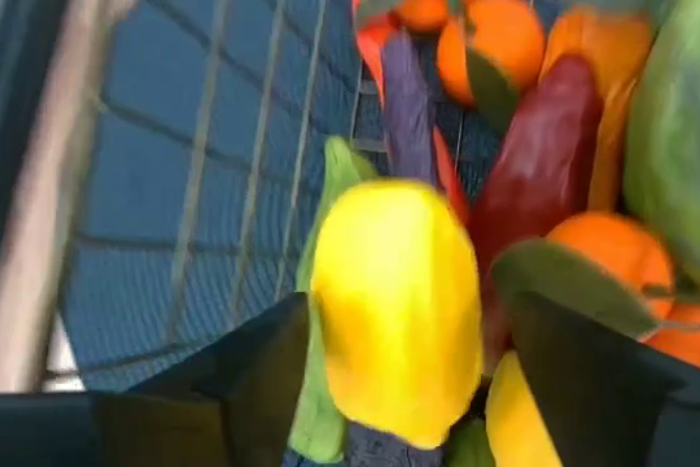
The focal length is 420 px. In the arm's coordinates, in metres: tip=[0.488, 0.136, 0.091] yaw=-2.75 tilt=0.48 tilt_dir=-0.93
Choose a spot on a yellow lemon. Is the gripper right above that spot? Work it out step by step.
Yellow lemon: at (394, 292)
Where the gripper would land: (409, 311)
Offset right in the picture ≈ -0.002 m
Offset up in the picture ≈ 0.005 m
Picture right, in the arm's axes = (cos(yaw), sin(yaw)) = (cos(-2.75), sin(-2.75)) = (-0.924, -0.382)
Picture up, in the arm's axes = (-sin(yaw), cos(yaw)) = (0.382, -0.924)
Move = offset right × picture right + offset up × picture up = -0.002 × (-0.924, -0.382) + 0.005 × (0.382, -0.924) = (0.004, -0.004) m
New position = tip + move = (0.488, 0.136) + (0.004, -0.004) = (0.492, 0.132) m
Length of the move = √(0.004² + (-0.004)²) = 0.006 m
Lined up (within 0.02 m)? 0.006 < 0.02, so yes
